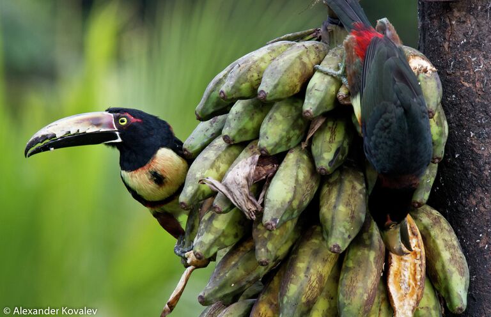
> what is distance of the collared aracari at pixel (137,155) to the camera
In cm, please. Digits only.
125.1
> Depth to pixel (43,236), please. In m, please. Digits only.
1.280
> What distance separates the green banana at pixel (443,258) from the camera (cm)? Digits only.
92.1
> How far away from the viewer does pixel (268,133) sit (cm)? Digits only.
90.9
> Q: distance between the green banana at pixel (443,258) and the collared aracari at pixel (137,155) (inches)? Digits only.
18.6
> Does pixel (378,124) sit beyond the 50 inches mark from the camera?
No
